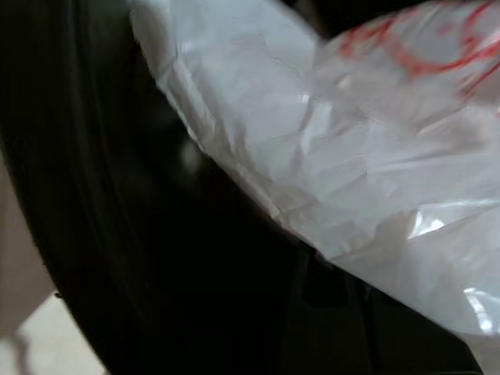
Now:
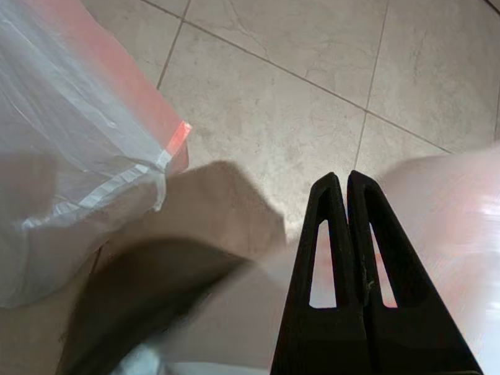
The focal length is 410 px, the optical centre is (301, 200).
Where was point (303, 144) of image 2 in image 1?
out of view
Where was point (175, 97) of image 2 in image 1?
out of view
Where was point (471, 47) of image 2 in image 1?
out of view
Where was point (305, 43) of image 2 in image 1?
out of view
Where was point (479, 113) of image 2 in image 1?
out of view
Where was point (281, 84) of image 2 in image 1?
out of view
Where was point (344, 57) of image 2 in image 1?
out of view
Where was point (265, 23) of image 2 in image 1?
out of view
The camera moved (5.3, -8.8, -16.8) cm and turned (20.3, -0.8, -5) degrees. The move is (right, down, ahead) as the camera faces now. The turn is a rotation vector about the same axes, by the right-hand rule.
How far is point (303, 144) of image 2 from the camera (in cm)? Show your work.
Same point in image 1: out of view, so can't triangulate
Depth ≈ 62.9 cm
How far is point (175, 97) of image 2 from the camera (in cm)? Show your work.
Same point in image 1: out of view, so can't triangulate
Depth ≈ 53.4 cm
